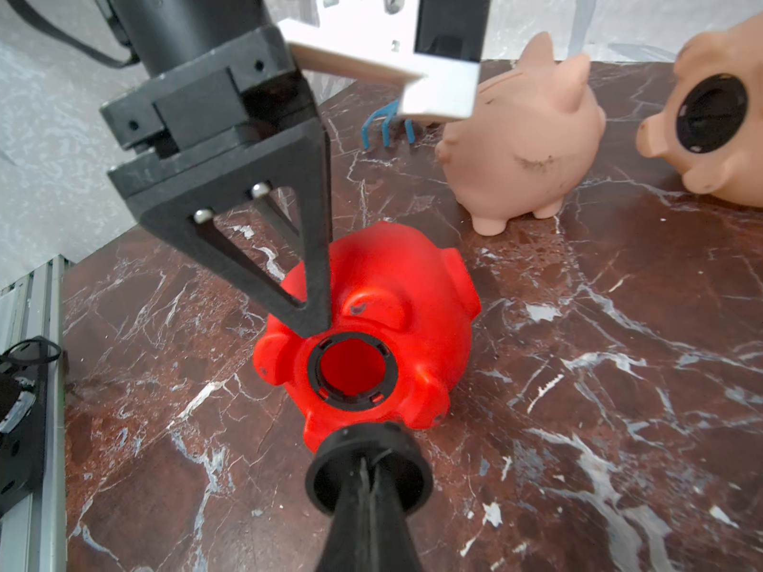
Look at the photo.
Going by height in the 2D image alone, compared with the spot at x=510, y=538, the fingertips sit higher.
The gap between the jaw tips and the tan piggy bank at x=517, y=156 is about 21.7 cm.
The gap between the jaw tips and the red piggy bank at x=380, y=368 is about 7.0 cm.
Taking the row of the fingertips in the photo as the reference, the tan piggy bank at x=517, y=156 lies above it.
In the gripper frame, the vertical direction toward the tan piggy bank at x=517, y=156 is up.
